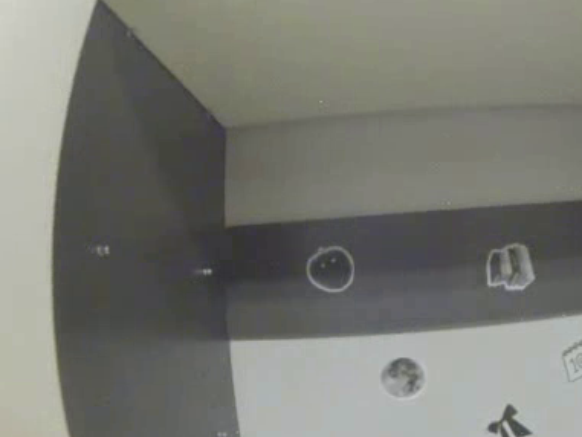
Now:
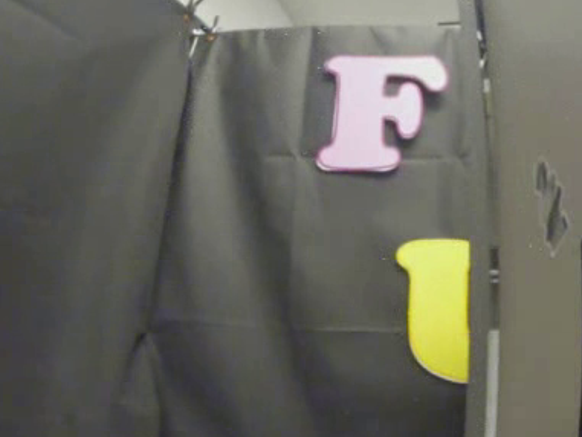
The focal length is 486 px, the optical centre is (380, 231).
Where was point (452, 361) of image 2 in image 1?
hidden
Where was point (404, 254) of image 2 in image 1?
hidden
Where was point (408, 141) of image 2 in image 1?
hidden
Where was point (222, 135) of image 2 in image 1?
out of view
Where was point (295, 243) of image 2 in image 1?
hidden
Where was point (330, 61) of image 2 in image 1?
hidden
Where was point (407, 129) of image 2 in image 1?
hidden
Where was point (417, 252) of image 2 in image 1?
hidden
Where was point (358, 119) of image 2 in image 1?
hidden
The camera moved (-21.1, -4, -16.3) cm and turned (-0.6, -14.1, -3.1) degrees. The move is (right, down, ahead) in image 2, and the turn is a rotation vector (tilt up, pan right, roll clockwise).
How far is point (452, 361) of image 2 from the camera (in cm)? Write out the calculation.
Same point in image 1: hidden, so can't triangulate
Depth: about 97.0 cm
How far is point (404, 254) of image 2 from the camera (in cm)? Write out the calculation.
Same point in image 1: hidden, so can't triangulate
Depth: about 103.9 cm
